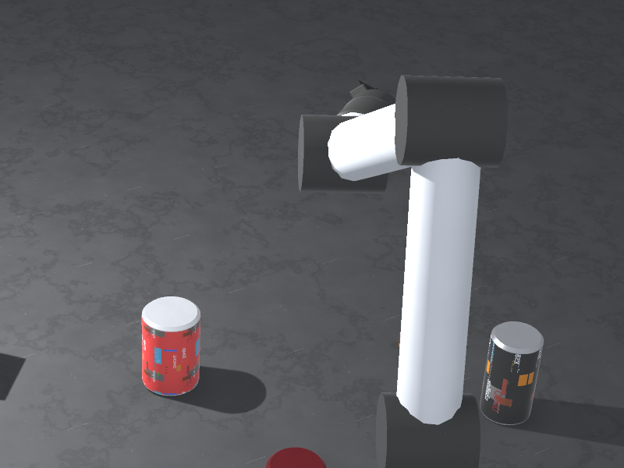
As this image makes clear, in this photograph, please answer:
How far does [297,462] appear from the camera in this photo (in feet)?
4.965

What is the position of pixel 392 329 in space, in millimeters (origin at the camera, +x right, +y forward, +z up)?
(112, 1938, -133)

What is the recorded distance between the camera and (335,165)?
1566mm

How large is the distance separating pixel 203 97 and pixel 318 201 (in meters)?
0.400

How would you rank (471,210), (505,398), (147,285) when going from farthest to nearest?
1. (147,285)
2. (505,398)
3. (471,210)

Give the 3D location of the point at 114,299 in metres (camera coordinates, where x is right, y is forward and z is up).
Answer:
(-0.278, 1.956, -0.093)

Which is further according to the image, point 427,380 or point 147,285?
point 147,285

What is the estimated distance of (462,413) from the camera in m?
1.448

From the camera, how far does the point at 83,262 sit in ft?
6.662

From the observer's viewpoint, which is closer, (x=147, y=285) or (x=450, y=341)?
(x=450, y=341)

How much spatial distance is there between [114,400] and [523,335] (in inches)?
20.65

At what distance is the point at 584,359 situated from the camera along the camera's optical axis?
1905mm

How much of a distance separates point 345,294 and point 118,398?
0.392 m

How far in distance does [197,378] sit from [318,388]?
0.158m

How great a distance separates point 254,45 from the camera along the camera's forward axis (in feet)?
8.850

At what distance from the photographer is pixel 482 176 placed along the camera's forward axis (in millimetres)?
2318

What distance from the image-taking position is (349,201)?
7.293ft

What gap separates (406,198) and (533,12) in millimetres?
849

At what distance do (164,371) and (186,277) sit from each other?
0.914 feet

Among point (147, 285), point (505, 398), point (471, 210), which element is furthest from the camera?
point (147, 285)

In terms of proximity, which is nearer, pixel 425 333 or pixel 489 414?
pixel 425 333

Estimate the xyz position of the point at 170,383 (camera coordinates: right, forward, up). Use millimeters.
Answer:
(-180, 1769, -190)

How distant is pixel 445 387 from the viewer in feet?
4.691
